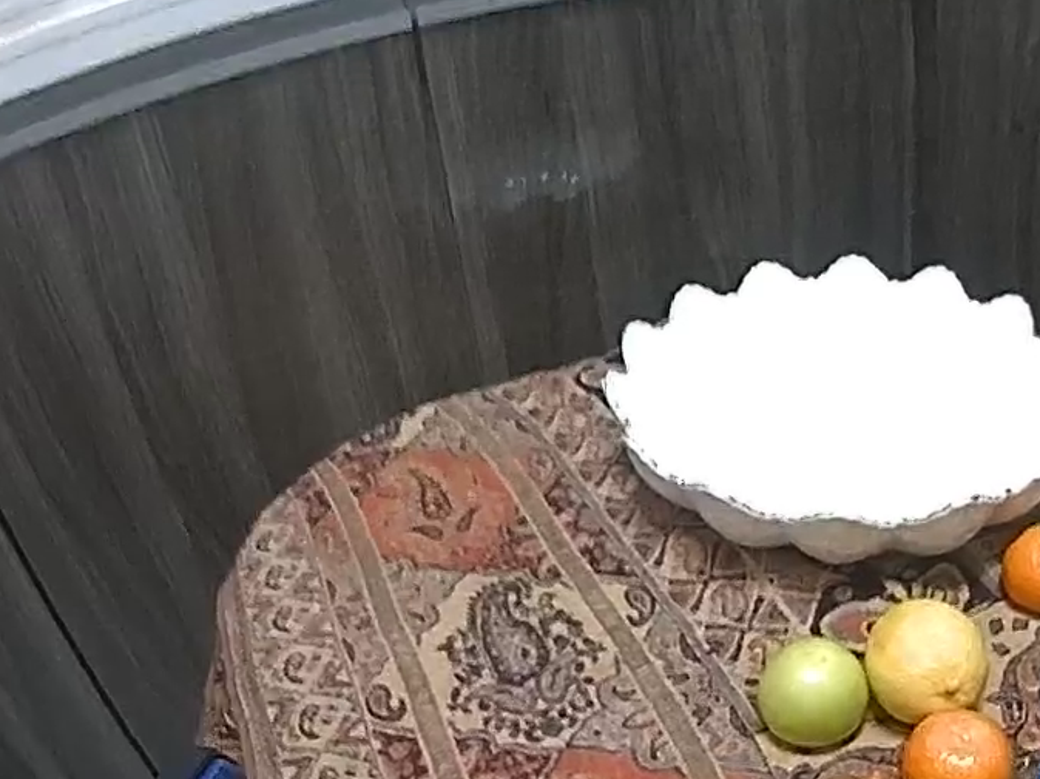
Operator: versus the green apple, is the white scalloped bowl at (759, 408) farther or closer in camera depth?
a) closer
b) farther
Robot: b)
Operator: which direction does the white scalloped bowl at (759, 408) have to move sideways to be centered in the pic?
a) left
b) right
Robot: a)
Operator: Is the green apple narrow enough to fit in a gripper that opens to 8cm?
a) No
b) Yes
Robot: b)
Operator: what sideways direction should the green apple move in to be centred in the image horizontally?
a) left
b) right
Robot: a)
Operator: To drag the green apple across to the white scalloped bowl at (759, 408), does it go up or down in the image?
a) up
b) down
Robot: a)
